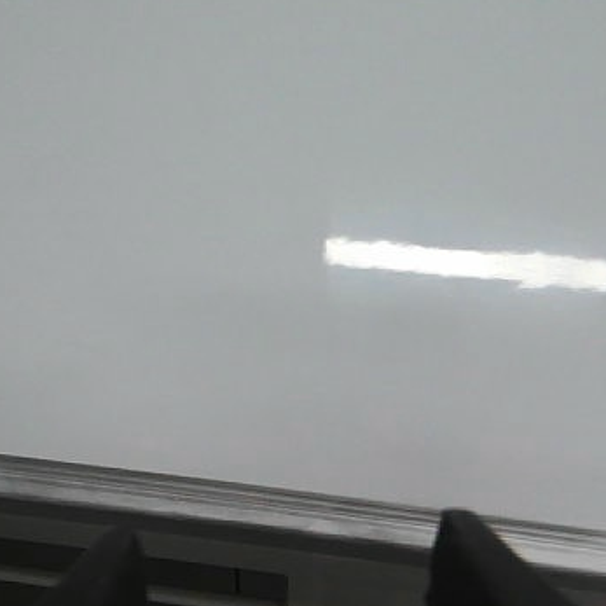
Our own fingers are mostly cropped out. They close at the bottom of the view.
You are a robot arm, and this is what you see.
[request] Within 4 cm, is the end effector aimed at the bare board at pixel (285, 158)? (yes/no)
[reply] yes
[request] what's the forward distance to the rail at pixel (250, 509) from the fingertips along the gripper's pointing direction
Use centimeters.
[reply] roughly 23.0 cm
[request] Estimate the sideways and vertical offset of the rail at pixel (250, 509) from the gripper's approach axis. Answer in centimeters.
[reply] left by 1.5 cm / down by 12.8 cm
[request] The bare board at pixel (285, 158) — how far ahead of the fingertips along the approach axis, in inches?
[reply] roughly 10.5 in
